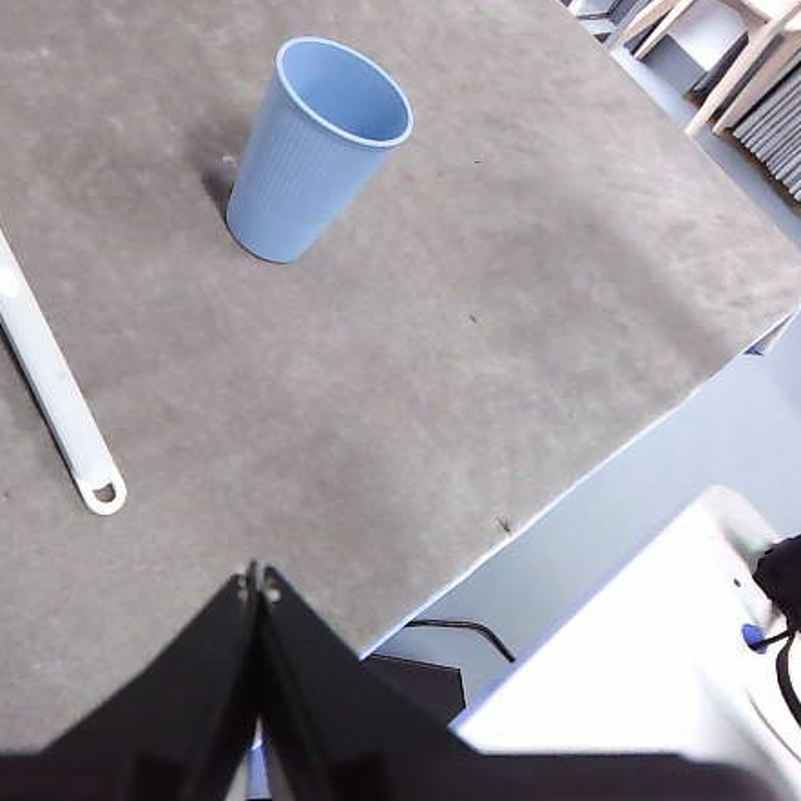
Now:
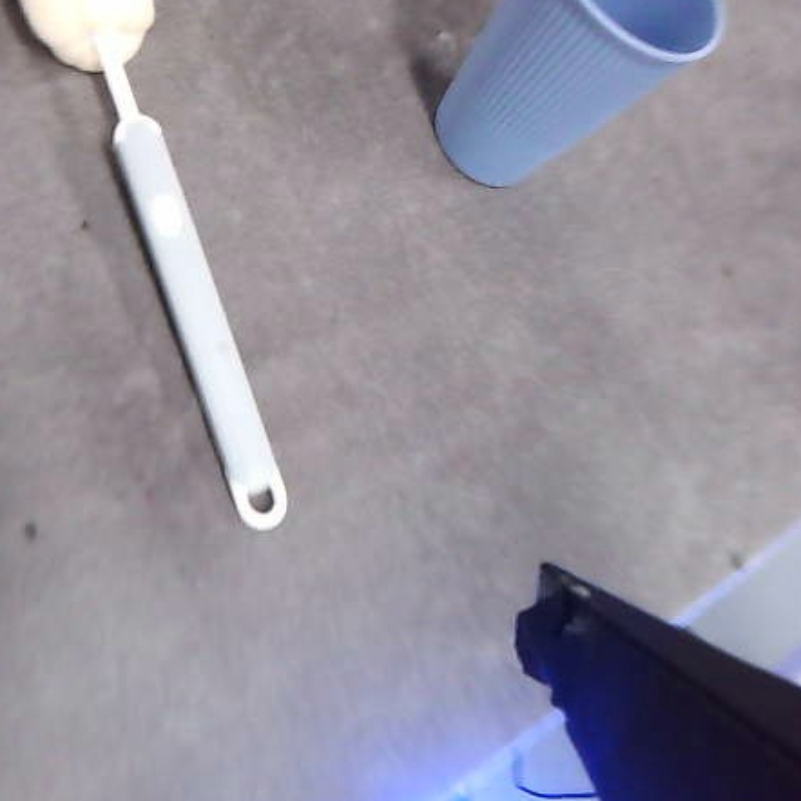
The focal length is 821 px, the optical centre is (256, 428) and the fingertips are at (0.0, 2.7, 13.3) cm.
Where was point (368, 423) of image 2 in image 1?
[192, 434]
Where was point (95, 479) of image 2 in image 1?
out of view
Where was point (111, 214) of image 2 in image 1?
out of view
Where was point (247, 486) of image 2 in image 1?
[91, 483]
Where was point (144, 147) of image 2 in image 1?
out of view
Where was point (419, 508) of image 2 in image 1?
[240, 496]
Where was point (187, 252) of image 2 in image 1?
[26, 309]
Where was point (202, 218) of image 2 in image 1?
[39, 289]
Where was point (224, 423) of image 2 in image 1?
[67, 435]
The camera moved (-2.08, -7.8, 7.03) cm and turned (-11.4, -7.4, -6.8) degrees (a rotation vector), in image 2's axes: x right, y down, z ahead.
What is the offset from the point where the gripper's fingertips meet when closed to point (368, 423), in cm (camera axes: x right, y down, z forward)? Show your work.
Same point in image 1: (192, 434)
Lens distortion: small
With the camera's turn undone = (192, 434) rotated by (11.4, 7.4, 6.8) degrees = (308, 268)
Disparity in y = 268 - 423 = -155 px
Pixels from centre = 268 - 428 = -160 px
Depth = (focal length × move down - pixels from centre × move ahead) / disparity = (821 × (-7.8) - (-160) × 7.03) / (-155) = (-6403.8 - (-1124.8)) / (-155) = -5279 / (-155) = 34.1 cm
Right of the camera = (x - centre x) × depth / focal length = (368 - 256) × 34.1 / 821 = 4.7 cm
Down from the camera = (y - centre y) × depth / focal length = (423 - 428) × 34.1 / 821 = -0.2 cm
From the fingertips = (right, down, depth) - fingertips = (4.7, -0.2, 34.1) - (0.0, 2.7, 13.3) = (4.7, -2.9, 20.8) cm
Would the fingertips close on that exact spot? no
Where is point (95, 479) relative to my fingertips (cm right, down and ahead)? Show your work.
Same point in image 1: out of view, so can't triangulate
Estimated depth ≈ 29.3 cm
Right of the camera = (x - centre x) × depth / focal length = (95 - 256) × 29.3 / 821 = -5.7 cm
Down from the camera = (y - centre y) × depth / focal length = (479 - 428) × 29.3 / 821 = 1.8 cm
From the fingertips = (right, down, depth) - fingertips = (-5.7, 1.8, 29.3) - (0.0, 2.7, 13.3) = (-5.7, -0.9, 16.0) cm
Would the fingertips close on that exact spot? no
